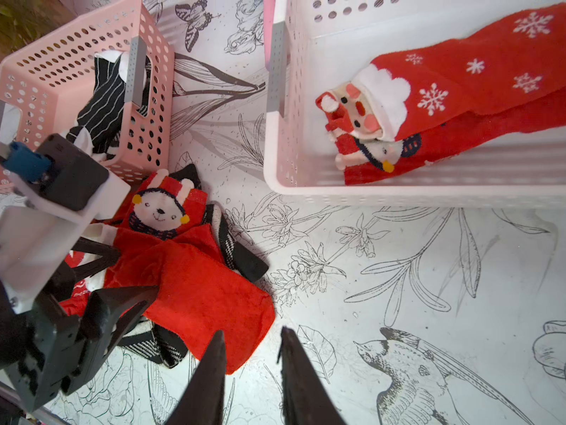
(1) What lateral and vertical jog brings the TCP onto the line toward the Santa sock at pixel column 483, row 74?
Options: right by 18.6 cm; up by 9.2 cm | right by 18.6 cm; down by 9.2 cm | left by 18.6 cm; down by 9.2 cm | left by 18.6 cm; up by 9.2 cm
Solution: right by 18.6 cm; up by 9.2 cm
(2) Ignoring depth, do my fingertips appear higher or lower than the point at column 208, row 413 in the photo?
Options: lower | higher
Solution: higher
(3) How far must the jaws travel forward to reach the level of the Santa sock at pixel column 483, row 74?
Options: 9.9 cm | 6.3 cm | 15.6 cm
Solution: 15.6 cm
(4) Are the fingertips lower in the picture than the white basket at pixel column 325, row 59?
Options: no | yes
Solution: yes
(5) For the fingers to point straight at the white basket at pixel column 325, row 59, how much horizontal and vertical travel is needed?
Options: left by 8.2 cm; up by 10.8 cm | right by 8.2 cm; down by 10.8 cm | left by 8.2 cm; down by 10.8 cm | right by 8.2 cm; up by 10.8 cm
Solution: right by 8.2 cm; up by 10.8 cm
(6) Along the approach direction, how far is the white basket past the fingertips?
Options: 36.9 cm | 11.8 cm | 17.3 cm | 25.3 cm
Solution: 25.3 cm
